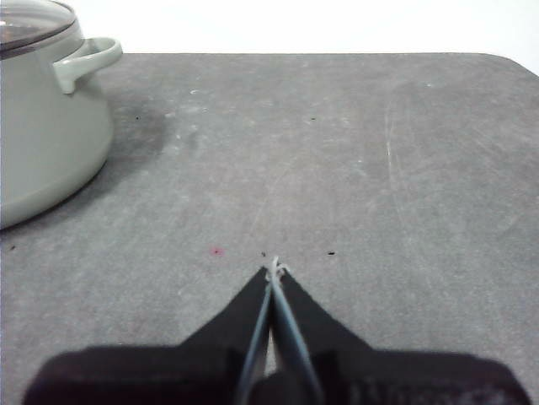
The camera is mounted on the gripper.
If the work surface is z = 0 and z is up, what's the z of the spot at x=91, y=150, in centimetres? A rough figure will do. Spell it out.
Four centimetres
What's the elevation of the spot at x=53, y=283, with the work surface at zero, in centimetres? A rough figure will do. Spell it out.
Zero centimetres
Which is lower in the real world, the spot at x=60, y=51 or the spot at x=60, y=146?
The spot at x=60, y=146
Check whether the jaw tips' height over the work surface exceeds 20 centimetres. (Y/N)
N
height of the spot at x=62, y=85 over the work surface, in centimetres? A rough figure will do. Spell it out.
Ten centimetres
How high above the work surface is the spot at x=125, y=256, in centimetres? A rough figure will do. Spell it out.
Zero centimetres
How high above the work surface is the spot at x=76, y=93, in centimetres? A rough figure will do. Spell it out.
Nine centimetres
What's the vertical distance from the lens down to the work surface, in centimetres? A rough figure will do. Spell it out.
Twenty-one centimetres
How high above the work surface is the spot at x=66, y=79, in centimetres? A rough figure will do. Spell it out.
Eleven centimetres
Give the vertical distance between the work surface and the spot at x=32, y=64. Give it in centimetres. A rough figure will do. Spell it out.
Twelve centimetres
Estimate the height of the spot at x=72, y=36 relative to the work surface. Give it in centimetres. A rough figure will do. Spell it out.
Thirteen centimetres
